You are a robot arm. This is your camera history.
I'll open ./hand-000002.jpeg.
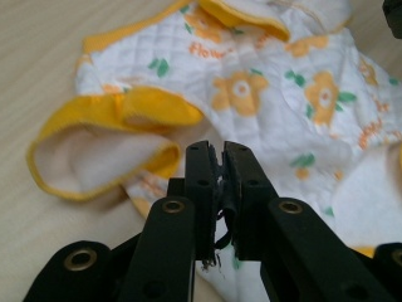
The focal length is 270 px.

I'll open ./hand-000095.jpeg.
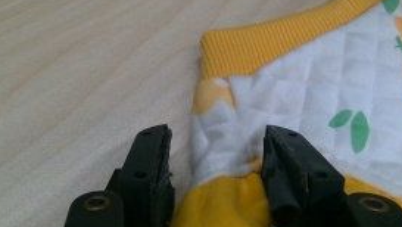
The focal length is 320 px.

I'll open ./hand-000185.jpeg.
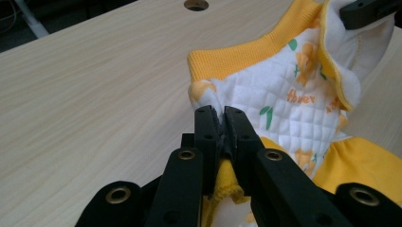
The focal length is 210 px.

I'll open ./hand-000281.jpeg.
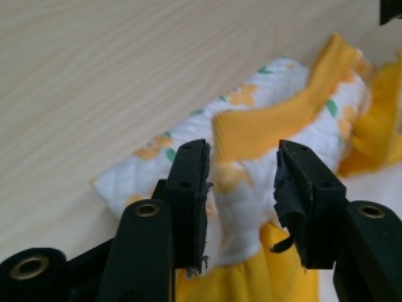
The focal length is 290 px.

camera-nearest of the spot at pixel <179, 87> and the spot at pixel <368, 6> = The spot at pixel <179, 87>
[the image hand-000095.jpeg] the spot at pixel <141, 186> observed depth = 2.7 inches
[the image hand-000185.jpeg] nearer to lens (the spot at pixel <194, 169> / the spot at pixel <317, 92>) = The spot at pixel <194, 169>
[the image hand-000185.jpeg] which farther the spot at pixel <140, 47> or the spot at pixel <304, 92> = The spot at pixel <140, 47>
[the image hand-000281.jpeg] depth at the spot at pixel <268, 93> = 8.6 inches
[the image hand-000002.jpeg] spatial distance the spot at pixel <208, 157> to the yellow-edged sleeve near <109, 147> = 2.8 inches
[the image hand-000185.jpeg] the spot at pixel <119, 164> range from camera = 8.6 inches
